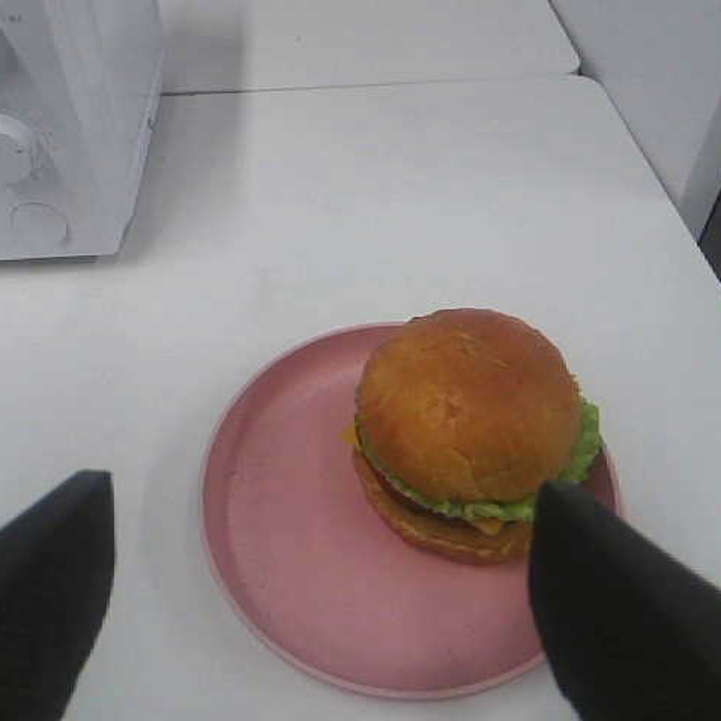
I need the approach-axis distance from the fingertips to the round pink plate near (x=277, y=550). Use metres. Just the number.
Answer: 0.198
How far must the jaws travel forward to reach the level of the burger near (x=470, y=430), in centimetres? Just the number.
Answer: 16.7
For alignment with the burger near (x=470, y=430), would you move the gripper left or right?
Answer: right
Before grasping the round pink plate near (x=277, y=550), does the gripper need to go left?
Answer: Yes.
